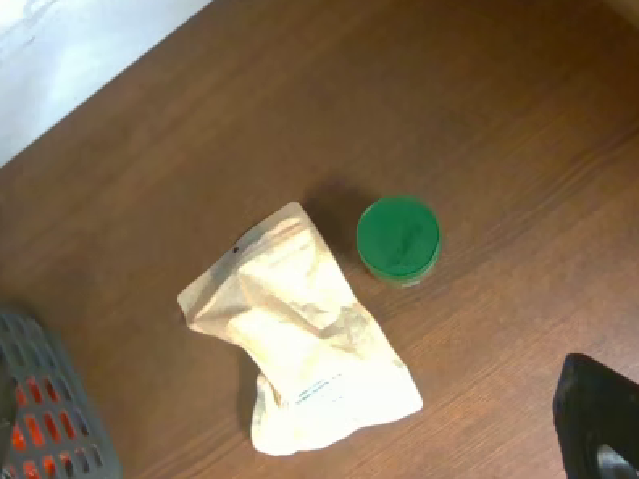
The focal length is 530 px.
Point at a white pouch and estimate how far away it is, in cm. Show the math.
Location: (270, 299)
Edge pixels: (229, 250), (348, 434)
Size in the image = √((348 - 229)² + (434 - 250)²) = 219 px
Physical size ≈ 19.9 cm
Distance from the camera = focal length · physical size / size in the image = 530 · 19.9 / 219 = 48.2 cm
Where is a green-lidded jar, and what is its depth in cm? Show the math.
Location: (399, 231)
Edge pixels: (398, 197), (398, 284)
Size in the image = 284 - 197 = 87 px
Physical size ≈ 6.9 cm
Distance from the camera = focal length · physical size / size in the image = 530 · 6.9 / 87 = 42.0 cm
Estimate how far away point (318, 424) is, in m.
0.438
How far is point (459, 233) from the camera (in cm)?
48.6
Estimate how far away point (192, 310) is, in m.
0.513
